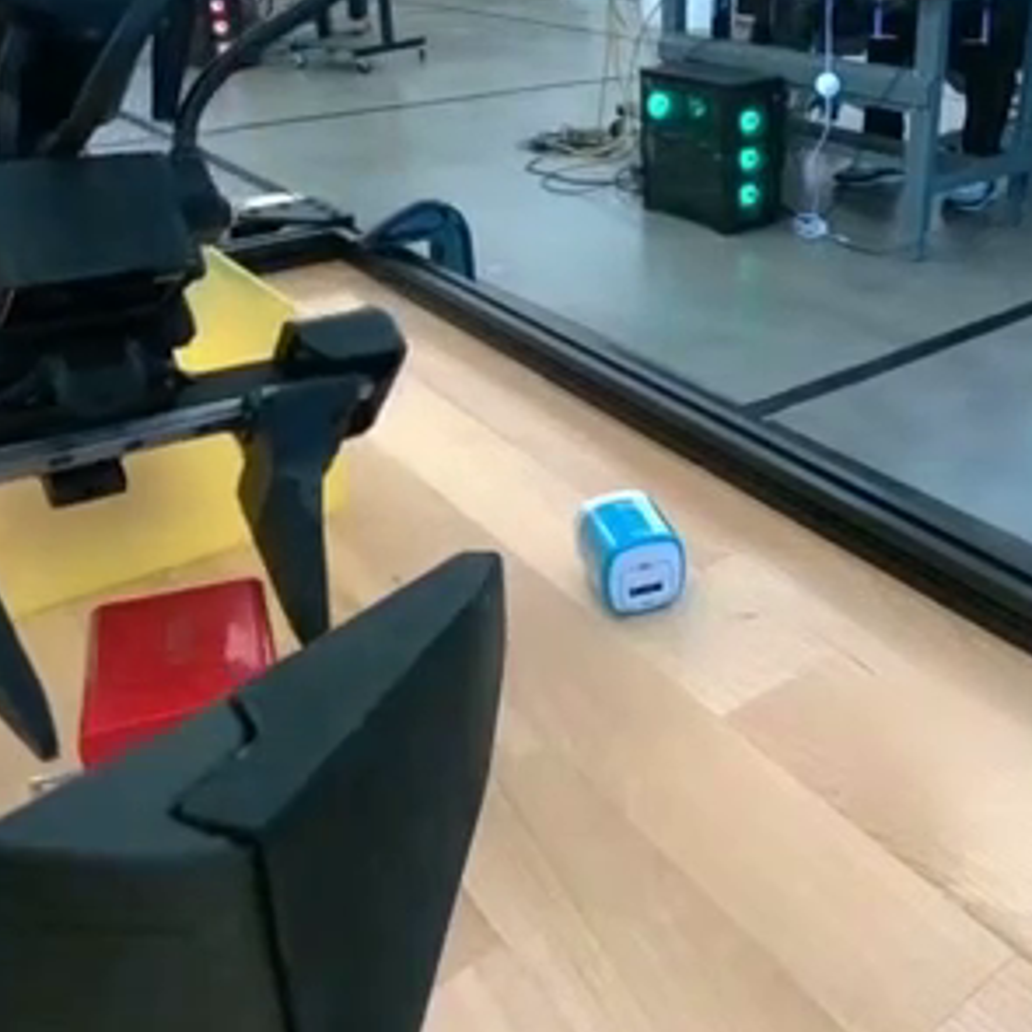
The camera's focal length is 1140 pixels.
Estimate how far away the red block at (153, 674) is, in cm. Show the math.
Real size ≈ 4.3 cm
Endpoints: (86, 686), (272, 653)
Size in the image = √((272 − 86)² + (686 − 653)²) = 189 px
Depth = focal length × real size / size in the image = 1140 × 4.3 / 189 = 25.9 cm
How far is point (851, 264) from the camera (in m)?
3.266
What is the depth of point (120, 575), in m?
0.418
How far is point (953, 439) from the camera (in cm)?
229.7
